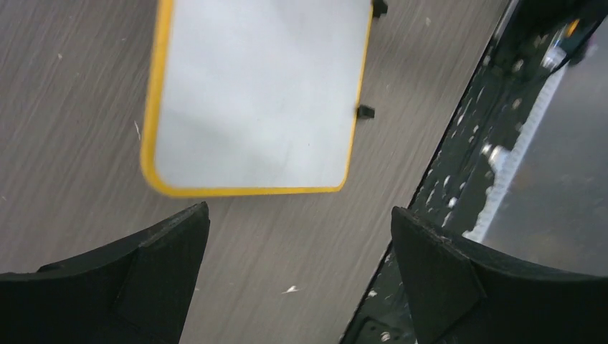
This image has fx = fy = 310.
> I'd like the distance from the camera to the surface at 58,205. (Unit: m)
I'd say 0.381 meters.
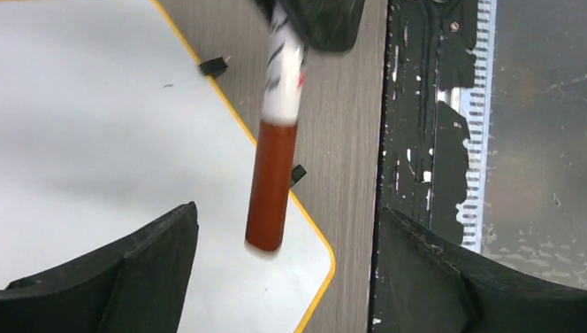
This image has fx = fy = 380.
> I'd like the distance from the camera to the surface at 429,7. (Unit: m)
I'd say 0.439 meters.
